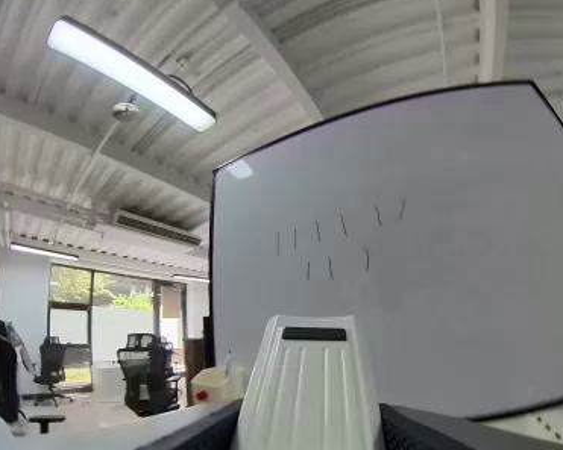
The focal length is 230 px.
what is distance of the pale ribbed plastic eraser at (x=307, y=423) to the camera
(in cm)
Roughly 5.8 cm.
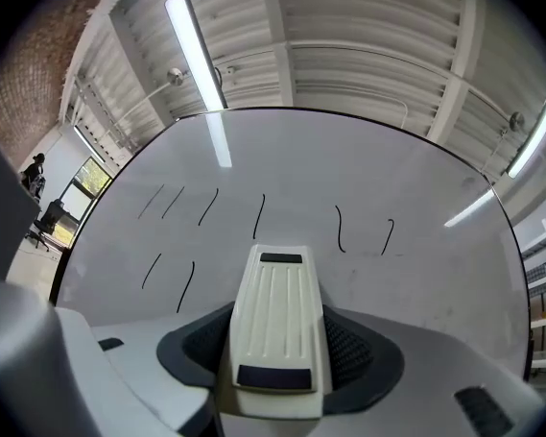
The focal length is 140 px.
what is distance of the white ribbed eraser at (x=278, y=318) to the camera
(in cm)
Roughly 7.1 cm.
